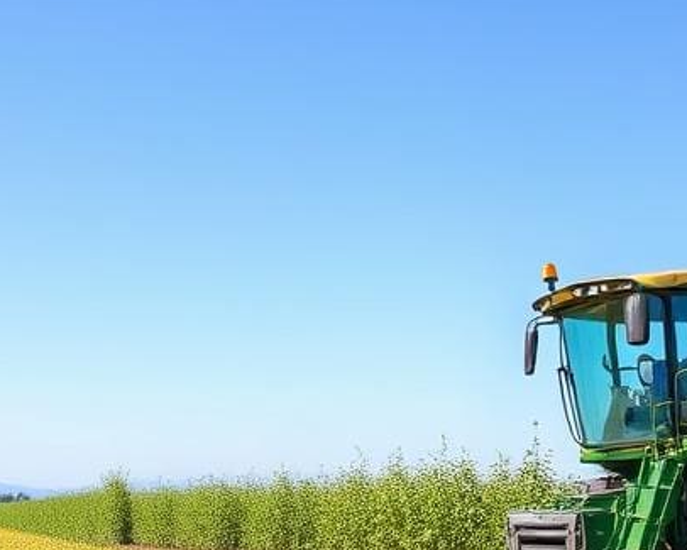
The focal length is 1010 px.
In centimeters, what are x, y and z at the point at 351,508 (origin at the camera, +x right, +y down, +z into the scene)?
(10, 392, 1677)

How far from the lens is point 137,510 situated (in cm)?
2848

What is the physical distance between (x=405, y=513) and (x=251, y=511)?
724 centimetres

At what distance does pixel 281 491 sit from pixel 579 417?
11.9 metres

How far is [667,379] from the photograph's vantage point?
860 cm

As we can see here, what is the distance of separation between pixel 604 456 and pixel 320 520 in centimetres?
959

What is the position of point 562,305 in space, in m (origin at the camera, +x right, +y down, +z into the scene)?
(1.84, 0.29, 8.98)

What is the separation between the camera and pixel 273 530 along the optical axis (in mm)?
20111

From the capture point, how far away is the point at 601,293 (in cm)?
861

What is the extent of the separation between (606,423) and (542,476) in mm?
5107

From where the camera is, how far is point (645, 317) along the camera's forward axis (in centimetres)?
767

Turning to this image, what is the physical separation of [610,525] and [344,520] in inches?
362

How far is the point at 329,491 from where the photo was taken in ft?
59.4

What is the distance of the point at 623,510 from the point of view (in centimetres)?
825

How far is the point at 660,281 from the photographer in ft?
28.0

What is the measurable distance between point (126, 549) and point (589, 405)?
19.0 metres

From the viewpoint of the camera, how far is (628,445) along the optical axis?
29.1 ft

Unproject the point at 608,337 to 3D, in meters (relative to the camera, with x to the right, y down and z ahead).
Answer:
(2.23, 0.56, 9.00)
